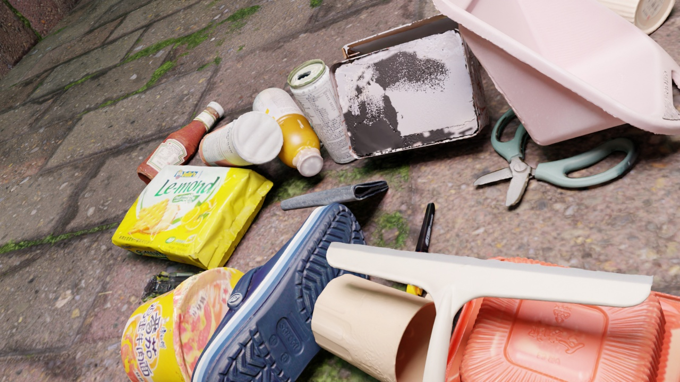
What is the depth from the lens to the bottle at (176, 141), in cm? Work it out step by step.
Edge pixels: (142, 181), (222, 107)
True span parallel to the image plane ≈ 20.6 cm
Span in the image = √((222 − 142)² + (181 − 107)²) = 109 px
Focal length ≈ 490 px
Depth = focal length × true span ÷ span in the image = 490 × 20.6 ÷ 109 = 92.6 cm
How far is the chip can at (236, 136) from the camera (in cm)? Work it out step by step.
Edge pixels: (203, 162), (279, 125)
True span parallel to the image plane ≈ 12.8 cm
Span in the image = √((279 − 203)² + (162 − 125)²) = 85 px
Depth = focal length × true span ÷ span in the image = 490 × 12.8 ÷ 85 = 73.8 cm
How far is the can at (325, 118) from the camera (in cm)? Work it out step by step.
Edge pixels: (307, 60), (337, 163)
True span parallel to the image plane ≈ 14.9 cm
Span in the image = √((337 − 307)² + (163 − 60)²) = 107 px
Depth = focal length × true span ÷ span in the image = 490 × 14.9 ÷ 107 = 68.2 cm
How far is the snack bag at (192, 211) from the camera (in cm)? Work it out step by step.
Edge pixels: (112, 241), (272, 183)
True span parallel to the image plane ≈ 25.7 cm
Span in the image = √((272 − 112)² + (241 − 183)²) = 170 px
Depth = focal length × true span ÷ span in the image = 490 × 25.7 ÷ 170 = 74.1 cm
